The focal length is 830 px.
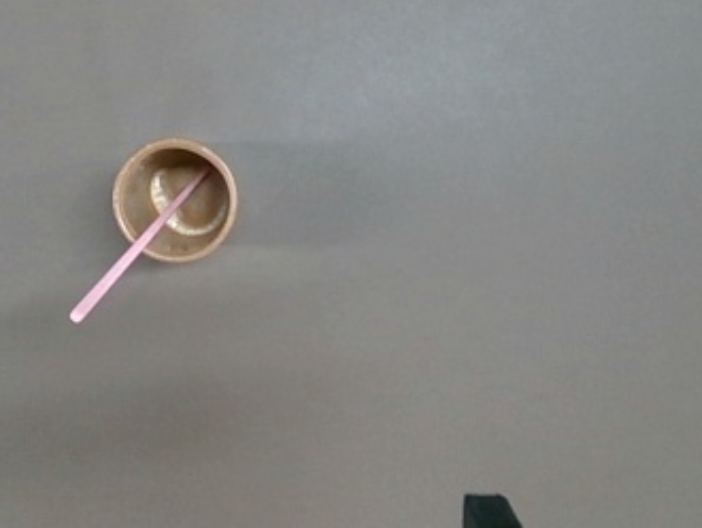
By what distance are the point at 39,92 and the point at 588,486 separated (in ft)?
1.794

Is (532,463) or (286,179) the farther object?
(532,463)

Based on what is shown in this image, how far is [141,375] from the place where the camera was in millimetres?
663

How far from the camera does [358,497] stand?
691mm

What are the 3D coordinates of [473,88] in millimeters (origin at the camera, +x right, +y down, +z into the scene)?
(96, -139, 654)

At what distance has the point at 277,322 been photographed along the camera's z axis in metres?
0.666

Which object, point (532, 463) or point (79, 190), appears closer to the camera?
point (79, 190)

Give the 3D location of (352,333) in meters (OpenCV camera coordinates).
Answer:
(0.000, 0.055, 0.672)

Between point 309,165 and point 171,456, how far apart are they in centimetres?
26.3

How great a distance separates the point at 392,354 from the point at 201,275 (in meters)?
0.167

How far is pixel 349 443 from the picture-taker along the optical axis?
0.684 m

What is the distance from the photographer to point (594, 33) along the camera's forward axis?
65.6cm

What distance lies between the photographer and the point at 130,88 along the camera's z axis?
0.632 metres

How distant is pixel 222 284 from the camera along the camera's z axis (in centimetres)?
65.9

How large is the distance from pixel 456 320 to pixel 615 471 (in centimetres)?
18.2

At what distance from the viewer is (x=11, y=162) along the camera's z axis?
2.075 feet

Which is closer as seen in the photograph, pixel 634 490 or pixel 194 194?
pixel 194 194

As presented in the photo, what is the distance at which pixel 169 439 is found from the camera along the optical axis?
0.672 meters

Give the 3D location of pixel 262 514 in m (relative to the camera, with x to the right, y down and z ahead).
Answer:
(-0.074, 0.205, 0.686)

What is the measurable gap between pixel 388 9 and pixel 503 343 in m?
0.282

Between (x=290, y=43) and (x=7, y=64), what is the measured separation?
225 mm
